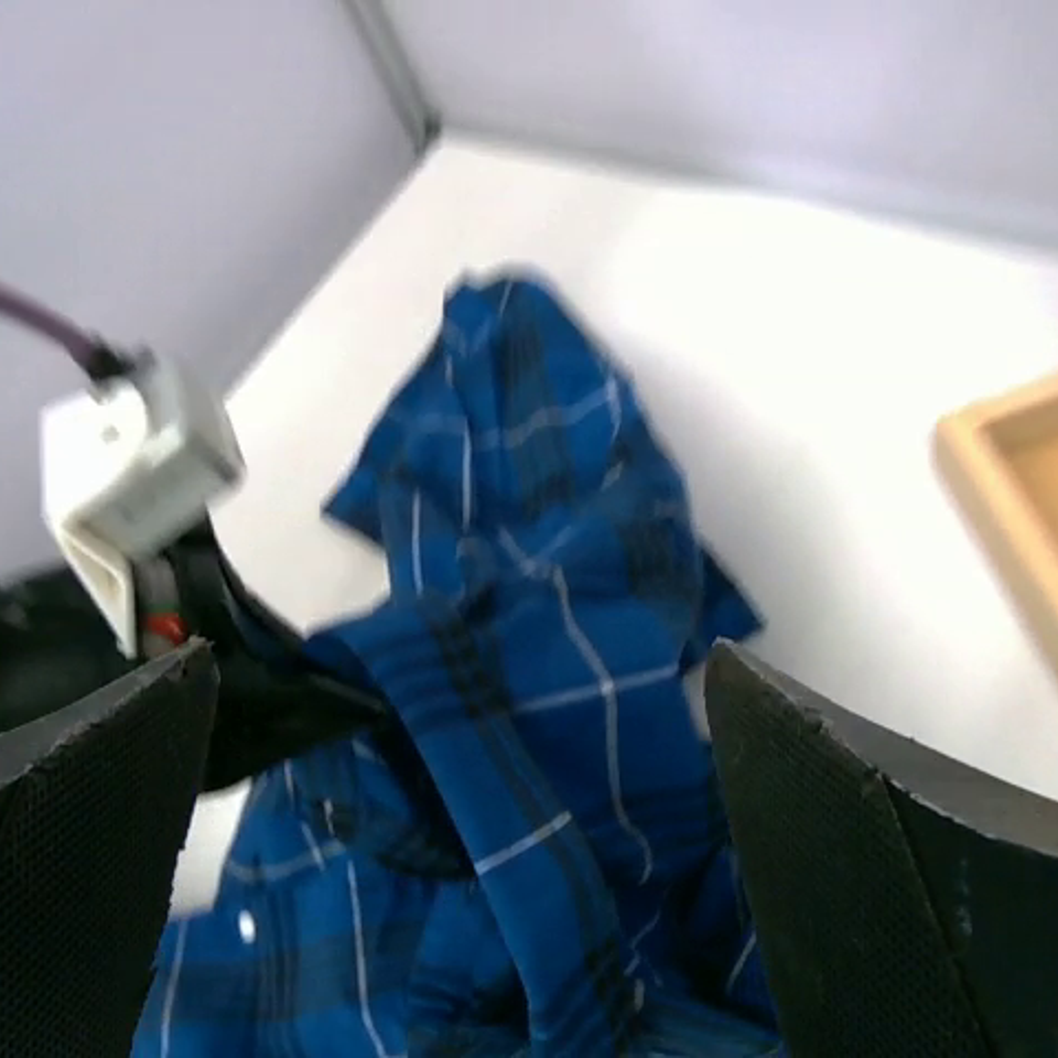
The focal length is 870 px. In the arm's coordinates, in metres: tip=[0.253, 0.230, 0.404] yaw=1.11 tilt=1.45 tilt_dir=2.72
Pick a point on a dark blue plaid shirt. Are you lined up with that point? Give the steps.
Dark blue plaid shirt: pixel (501, 876)
Where the gripper would land if lowered straight down: (687, 914)
Error right in the image ~ -0.038 m
Error up in the image ~ -0.008 m (measured parallel to the ground, though from here the point appears above the landing spot)
Image right, in the arm's axes = (cos(yaw), sin(yaw)) = (cos(1.11), sin(1.11)) = (0.445, 0.896)
Image up, in the arm's axes = (-sin(yaw), cos(yaw)) = (-0.896, 0.445)
Move = error right * image right + error up * image up = -0.038 * (0.445, 0.896) + (-0.008) * (-0.896, 0.445) = (-0.010, -0.038) m
Target = tip + move = (0.253, 0.230) + (-0.010, -0.038) = (0.243, 0.192) m
Distance to move = sqrt((-0.010)**2 + (-0.038)**2) = 0.039 m
Lined up (within 0.02 m)? 0.039 >= 0.02, so no
